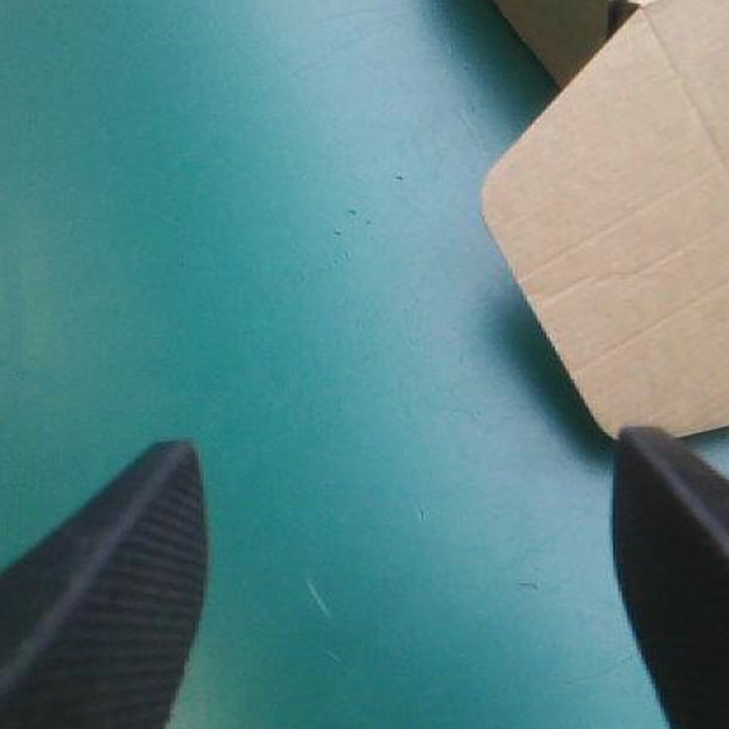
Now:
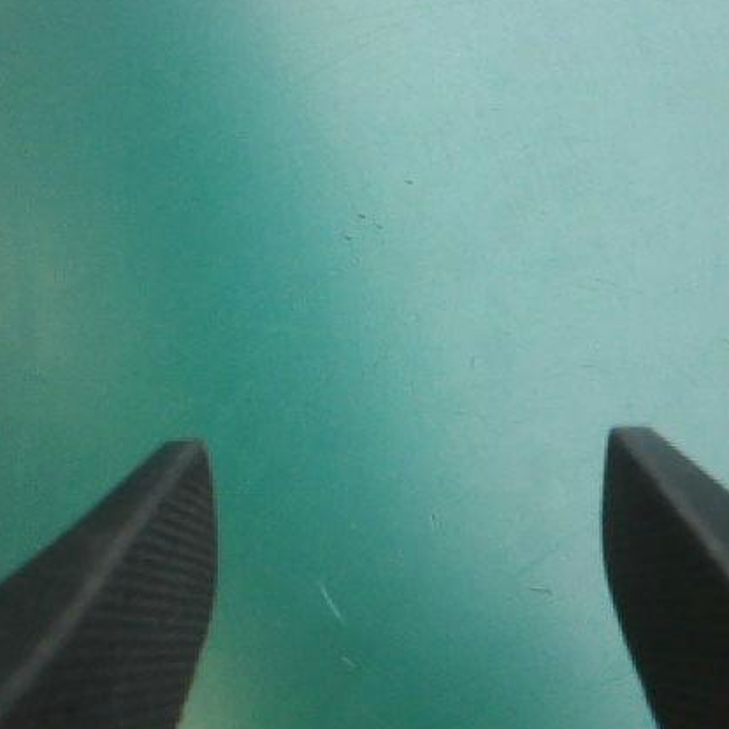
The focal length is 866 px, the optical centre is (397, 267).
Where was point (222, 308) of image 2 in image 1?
[212, 303]
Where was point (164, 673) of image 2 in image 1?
on the gripper
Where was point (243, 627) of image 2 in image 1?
[230, 625]
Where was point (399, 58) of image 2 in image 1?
[393, 53]
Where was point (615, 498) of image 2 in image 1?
on the gripper
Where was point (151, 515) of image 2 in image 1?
on the gripper
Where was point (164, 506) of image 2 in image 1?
on the gripper
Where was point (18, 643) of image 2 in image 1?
on the gripper
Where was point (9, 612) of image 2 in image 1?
on the gripper
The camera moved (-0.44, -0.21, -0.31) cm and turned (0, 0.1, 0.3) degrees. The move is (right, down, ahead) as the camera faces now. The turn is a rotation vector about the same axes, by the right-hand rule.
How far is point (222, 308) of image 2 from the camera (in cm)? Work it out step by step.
Match in image 1: (212, 303)
Lens distortion: small
With the camera's turn undone = (212, 303) rotated by (0, -0.1, -0.3) degrees = (211, 304)
Disparity in x = 211 - 222 = -11 px
Pixels from centre = 211 - 397 = -186 px
Depth = (focal length × move right - pixels from centre × move ahead) / disparity = (866 × (-0.44) - (-186) × (-0.31)) / (-11) = (-381.04 - 57.66) / (-11) = -438.7 / (-11) = 39.9 cm
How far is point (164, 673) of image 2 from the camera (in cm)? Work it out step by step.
Match in image 1: it moves with the camera, so can't triangulate
Estimated depth ≈ 9.9 cm
